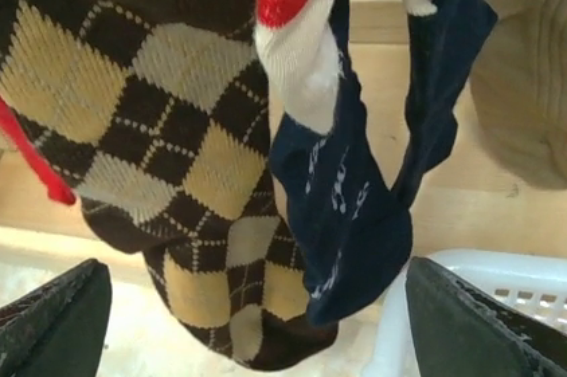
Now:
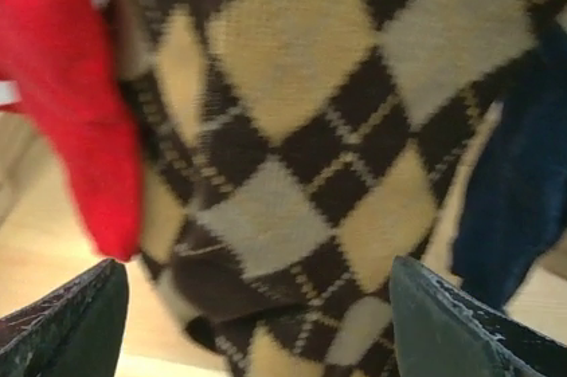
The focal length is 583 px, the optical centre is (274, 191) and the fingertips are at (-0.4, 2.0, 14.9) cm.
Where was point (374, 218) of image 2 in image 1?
[209, 175]
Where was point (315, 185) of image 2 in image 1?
[144, 163]
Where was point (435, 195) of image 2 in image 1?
[257, 149]
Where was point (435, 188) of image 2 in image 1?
[252, 146]
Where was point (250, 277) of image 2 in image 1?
[138, 222]
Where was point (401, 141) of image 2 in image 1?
[200, 124]
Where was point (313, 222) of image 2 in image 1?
[159, 185]
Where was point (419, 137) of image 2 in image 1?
[215, 118]
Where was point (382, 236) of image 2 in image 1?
[223, 184]
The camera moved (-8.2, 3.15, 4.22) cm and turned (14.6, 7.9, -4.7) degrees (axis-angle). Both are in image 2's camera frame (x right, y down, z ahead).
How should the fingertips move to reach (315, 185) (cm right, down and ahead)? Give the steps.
Same point in image 1: (144, 163)
Lens distortion: small
Without the rotation = (144, 163) rotated by (-14.6, -7.9, 4.7) degrees = (49, 301)
Disparity in x = 49 - 315 = -266 px
Pixels from centre = 49 - 274 = -225 px
Depth = (focal length × move right - pixels from centre × move ahead) / disparity = (583 × (-8.2) - (-225) × 4.22) / (-266) = (-4780.6 - (-949.5)) / (-266) = -3831.1 / (-266) = 14.4 cm
Right of the camera = (x - centre x) × depth / focal length = (315 - 274) × 14.4 / 583 = 1.0 cm
Down from the camera = (y - centre y) × depth / focal length = (185 - 191) × 14.4 / 583 = -0.1 cm
From the fingertips = (right, down, depth) - fingertips = (1.0, -0.1, 14.4) - (-0.4, 2.0, 14.9) = (1.4, -2.1, -0.5) cm
Between the fingers? no
